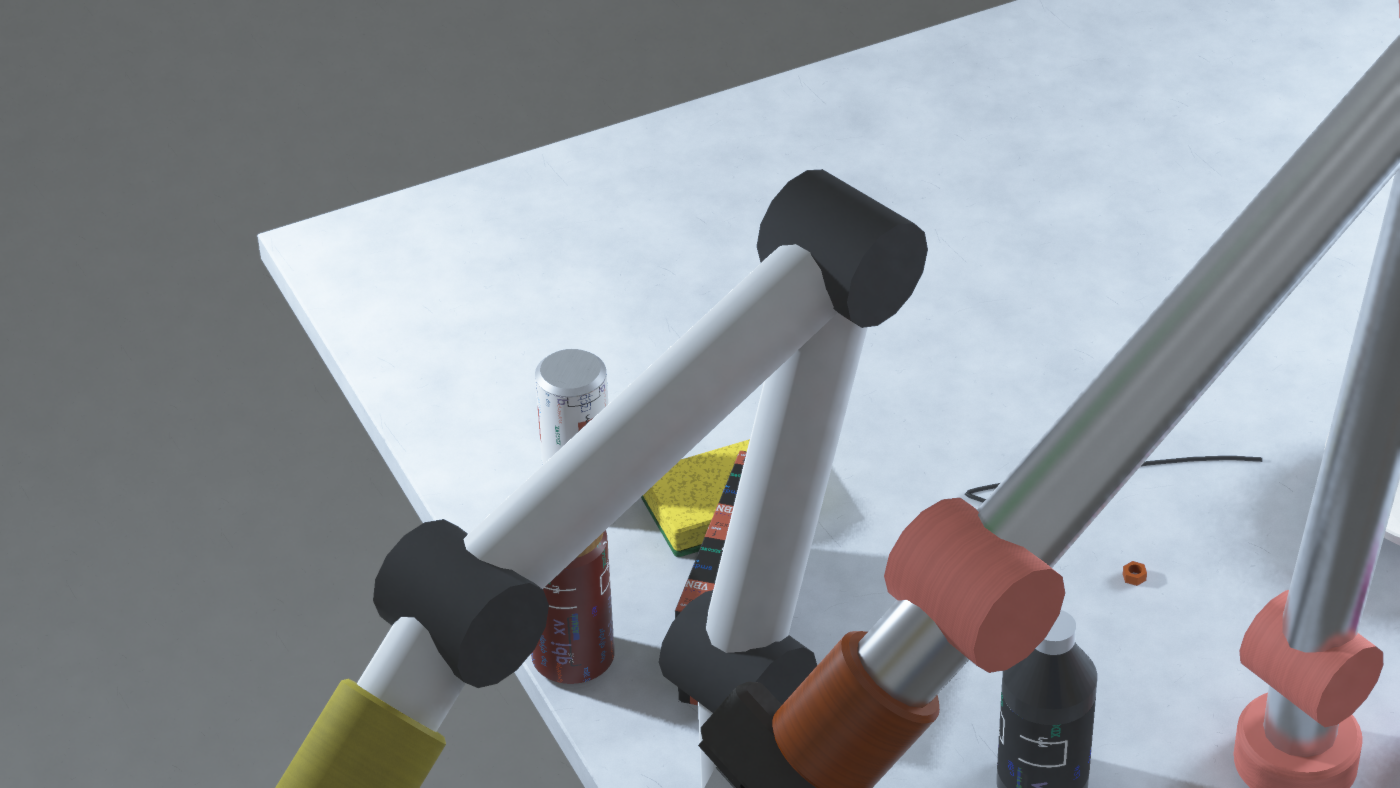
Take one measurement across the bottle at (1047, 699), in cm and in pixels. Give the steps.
True size ≈ 6.2 cm
Edge pixels: (1001, 697), (1095, 702)
Apparent size = sqrt((1095 - 1001)^2 + (702 - 697)^2) = 94 px
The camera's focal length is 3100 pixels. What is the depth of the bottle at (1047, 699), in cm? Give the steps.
Distance from the camera = focal length * true size / apparent size = 3100 * 6.2 / 94 = 204.5 cm
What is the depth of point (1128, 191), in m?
2.647
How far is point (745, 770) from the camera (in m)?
1.703
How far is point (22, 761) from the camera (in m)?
3.418
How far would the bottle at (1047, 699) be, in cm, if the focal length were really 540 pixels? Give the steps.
Distance from the camera = focal length * true size / apparent size = 540 * 6.2 / 94 = 35.6 cm
